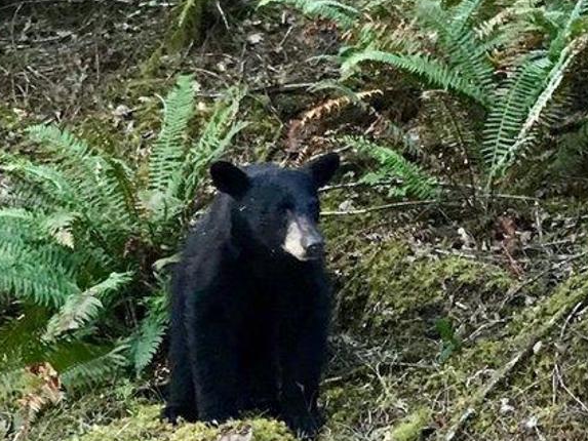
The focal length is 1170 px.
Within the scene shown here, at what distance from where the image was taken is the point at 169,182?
712 cm

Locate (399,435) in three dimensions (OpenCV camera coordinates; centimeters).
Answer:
(45, 92, 498)

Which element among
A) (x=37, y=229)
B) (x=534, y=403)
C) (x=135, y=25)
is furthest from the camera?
(x=135, y=25)

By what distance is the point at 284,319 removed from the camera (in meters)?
5.65

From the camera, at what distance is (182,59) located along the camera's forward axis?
30.1ft

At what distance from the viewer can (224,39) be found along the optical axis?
362 inches

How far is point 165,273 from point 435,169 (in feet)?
5.85

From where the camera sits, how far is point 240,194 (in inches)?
223

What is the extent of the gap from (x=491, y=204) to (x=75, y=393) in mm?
2559

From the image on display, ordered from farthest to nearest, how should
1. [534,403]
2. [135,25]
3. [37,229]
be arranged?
[135,25]
[37,229]
[534,403]

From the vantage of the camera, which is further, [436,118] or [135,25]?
[135,25]

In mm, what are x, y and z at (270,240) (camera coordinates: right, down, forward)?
(-112, 95, 5518)

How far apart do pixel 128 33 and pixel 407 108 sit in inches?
117

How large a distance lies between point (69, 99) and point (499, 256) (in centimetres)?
413

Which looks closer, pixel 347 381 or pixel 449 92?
pixel 347 381

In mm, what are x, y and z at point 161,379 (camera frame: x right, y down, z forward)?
(-739, 892, 6500)

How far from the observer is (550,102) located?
689cm

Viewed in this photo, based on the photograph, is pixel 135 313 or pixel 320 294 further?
pixel 135 313

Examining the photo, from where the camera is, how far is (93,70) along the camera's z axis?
9.30m

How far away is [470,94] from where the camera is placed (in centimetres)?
702

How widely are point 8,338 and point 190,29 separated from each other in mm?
3947

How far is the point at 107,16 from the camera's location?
9.93 m

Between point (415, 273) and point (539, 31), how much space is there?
2056 mm
